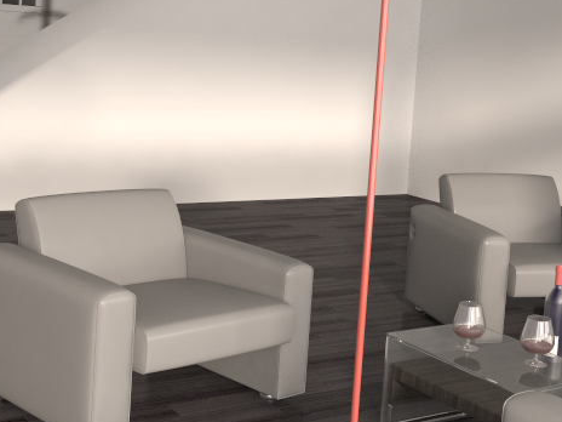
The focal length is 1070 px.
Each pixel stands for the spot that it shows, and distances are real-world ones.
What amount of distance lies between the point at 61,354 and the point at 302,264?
0.93m

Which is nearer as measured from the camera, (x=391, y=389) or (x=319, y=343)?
(x=391, y=389)

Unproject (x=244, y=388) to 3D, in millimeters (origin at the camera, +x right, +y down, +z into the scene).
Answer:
(-139, 685, 4279)

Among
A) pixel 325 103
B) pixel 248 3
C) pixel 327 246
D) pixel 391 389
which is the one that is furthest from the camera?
pixel 325 103

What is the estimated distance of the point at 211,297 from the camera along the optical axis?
3.96 meters

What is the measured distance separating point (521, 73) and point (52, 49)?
3510 millimetres

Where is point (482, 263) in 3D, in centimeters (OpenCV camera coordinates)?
(91, 24, 483)

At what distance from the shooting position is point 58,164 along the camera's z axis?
7747 millimetres

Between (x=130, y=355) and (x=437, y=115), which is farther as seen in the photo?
(x=437, y=115)

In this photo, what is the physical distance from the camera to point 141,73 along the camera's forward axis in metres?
7.94

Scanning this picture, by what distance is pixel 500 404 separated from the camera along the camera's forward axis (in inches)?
138

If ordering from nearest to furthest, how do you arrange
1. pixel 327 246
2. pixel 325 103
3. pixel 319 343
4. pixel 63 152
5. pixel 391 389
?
1. pixel 391 389
2. pixel 319 343
3. pixel 327 246
4. pixel 63 152
5. pixel 325 103

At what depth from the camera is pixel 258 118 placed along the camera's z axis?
8536 millimetres

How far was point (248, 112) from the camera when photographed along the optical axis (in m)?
8.48

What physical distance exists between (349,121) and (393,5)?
3.51 feet

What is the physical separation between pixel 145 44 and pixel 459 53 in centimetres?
262

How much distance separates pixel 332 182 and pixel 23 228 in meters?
5.14

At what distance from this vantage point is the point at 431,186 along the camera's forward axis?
9173 mm

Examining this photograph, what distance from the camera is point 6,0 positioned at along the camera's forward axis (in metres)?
6.86

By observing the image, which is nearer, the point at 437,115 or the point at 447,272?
the point at 447,272

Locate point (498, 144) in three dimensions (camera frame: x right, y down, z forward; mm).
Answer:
(1733, -522, 8449)

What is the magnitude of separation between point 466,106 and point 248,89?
71.4 inches

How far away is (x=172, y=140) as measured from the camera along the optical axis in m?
8.18
